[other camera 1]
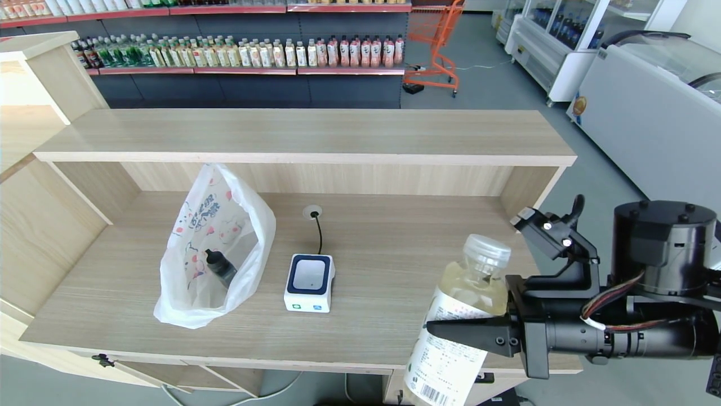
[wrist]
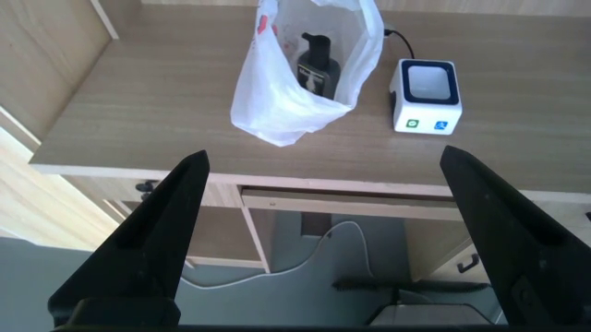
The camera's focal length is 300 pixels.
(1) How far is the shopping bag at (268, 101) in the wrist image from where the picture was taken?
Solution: I'd estimate 39.3 cm.
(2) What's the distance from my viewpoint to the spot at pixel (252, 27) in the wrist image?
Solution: Maybe 67.6 cm.
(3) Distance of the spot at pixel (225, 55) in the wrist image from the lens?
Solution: About 61.9 cm.
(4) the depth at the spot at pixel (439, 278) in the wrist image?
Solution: 91.1 cm from the camera.
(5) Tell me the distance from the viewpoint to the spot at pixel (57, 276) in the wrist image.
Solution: Depth: 111.6 cm.
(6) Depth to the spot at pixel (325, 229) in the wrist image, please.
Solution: About 114.7 cm from the camera.
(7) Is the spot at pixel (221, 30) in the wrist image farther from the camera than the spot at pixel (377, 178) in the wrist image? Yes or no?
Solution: Yes.
